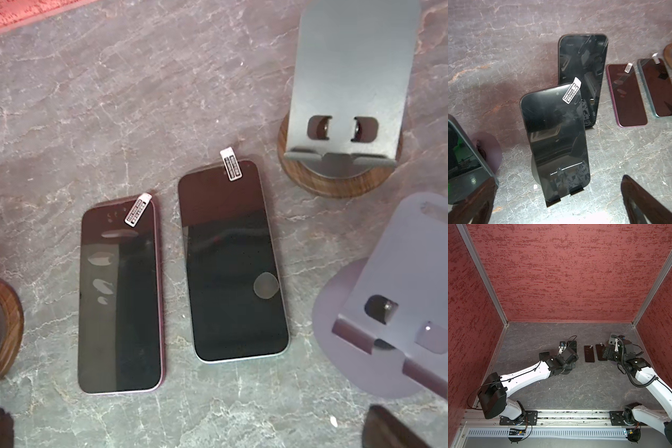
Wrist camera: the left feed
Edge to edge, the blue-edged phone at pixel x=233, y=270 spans 6.9 centimetres.
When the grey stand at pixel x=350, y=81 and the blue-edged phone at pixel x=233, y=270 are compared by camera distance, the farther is the blue-edged phone.
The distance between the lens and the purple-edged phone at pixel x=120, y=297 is 29.5 centimetres.
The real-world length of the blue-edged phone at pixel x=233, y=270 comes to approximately 14.7 centimetres.
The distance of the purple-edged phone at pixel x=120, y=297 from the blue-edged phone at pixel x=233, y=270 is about 9.4 centimetres.
